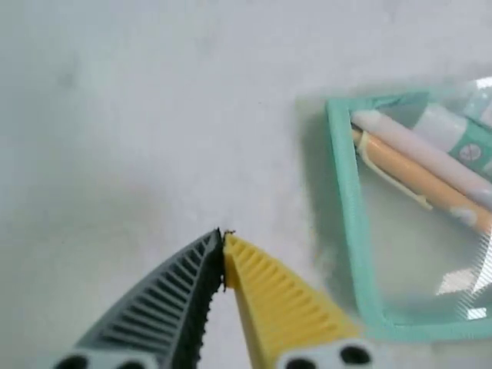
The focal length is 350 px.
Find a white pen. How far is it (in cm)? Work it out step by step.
Location: (431, 158)
Edge pixels: (420, 165), (433, 144)
Size in pixels = sqrt((433 - 420)**2 + (165 - 144)**2) = 25 px
Physical size ~ 1.2 cm
Distance = focal length * physical size / size in pixels = 350 * 1.2 / 25 = 16.8 cm
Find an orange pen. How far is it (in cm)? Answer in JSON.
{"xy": [407, 188], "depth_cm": 18.2}
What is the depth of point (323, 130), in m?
0.202
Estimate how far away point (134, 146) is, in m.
0.213
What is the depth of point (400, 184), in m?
0.182
